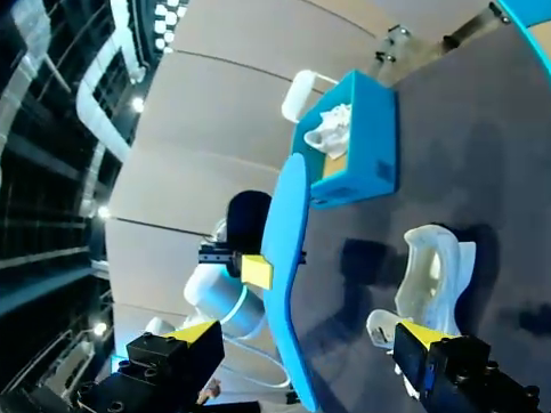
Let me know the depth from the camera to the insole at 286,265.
0.180 metres
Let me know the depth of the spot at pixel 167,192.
1.648 metres
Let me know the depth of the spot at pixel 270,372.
1.812 metres
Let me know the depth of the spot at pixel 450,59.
0.375 metres
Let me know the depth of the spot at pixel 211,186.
1.790 metres
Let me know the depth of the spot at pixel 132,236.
1.518 metres
